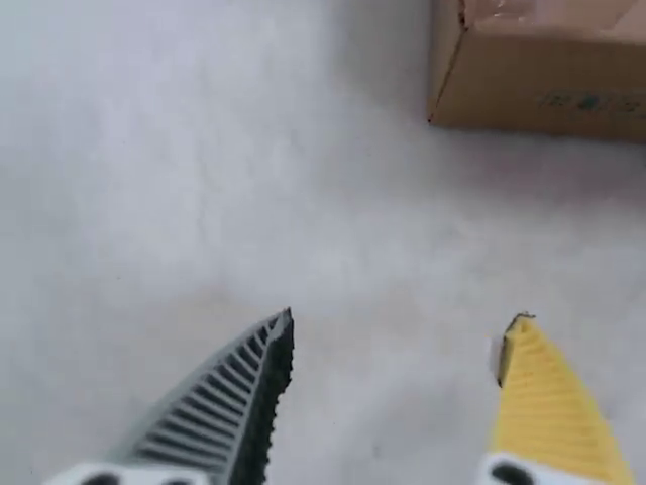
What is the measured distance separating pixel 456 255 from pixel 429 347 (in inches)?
1.29

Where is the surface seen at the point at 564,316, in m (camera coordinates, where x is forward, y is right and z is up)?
(0.151, 0.079, -0.024)

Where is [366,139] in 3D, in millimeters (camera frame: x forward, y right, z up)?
(169, 16, 38)

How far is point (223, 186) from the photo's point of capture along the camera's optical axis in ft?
0.540

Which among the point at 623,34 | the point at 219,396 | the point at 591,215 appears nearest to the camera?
the point at 219,396

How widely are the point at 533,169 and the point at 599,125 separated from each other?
0.026 m

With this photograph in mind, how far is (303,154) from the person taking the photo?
168mm

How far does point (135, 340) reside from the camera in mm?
151

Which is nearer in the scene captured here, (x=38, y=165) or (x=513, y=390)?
(x=513, y=390)

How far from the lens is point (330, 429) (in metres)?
0.144

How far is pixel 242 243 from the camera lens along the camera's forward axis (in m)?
0.159

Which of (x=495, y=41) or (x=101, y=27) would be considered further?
(x=101, y=27)

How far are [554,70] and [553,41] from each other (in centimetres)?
1.2

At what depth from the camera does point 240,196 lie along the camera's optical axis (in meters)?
0.164

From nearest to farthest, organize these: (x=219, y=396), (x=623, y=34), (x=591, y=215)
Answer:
(x=219, y=396), (x=623, y=34), (x=591, y=215)

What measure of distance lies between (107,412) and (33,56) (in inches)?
5.46

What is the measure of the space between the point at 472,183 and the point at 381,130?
0.038m

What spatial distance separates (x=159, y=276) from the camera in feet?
0.513

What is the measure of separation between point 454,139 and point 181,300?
0.113 m

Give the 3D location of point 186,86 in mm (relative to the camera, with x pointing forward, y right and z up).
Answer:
(175, -53, 60)

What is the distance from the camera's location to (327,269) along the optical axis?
15.7 centimetres

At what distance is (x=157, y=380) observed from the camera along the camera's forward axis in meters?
0.148

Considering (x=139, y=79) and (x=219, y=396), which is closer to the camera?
(x=219, y=396)
